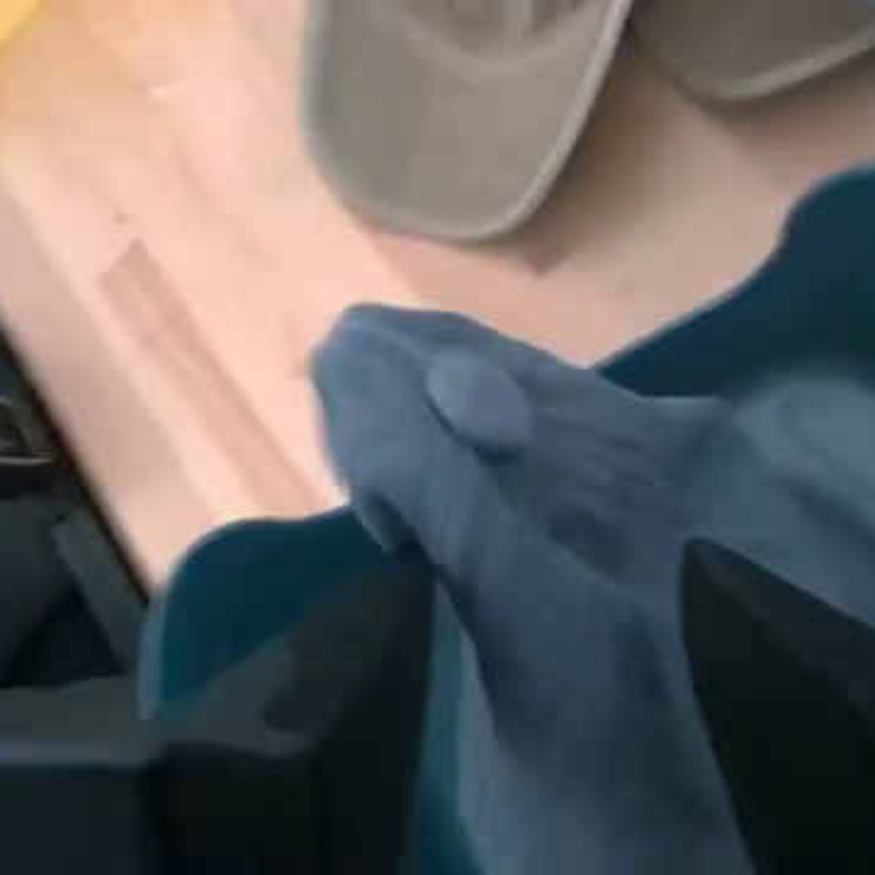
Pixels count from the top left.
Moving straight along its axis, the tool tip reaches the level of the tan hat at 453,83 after 29 centimetres.
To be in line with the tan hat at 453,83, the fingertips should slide 3 centimetres left.
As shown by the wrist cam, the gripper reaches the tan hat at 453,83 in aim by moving up.
